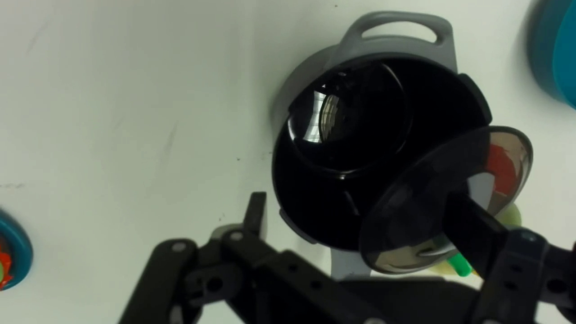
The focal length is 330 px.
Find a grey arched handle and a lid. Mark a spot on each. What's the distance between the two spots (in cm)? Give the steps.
Grey arched handle: at (357, 46), depth ≈ 15.2 cm
Lid: at (491, 151), depth ≈ 17.0 cm
Offset across the image ≈ 8.7 cm
Depth offset = 17.0 - 15.2 = 1.8 cm
Distance = √(offset across the image² + depth offset²) = √(8.7² + 1.8²) = 8.9 cm
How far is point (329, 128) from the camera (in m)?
0.246
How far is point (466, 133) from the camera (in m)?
0.160
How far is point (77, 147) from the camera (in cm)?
25.1
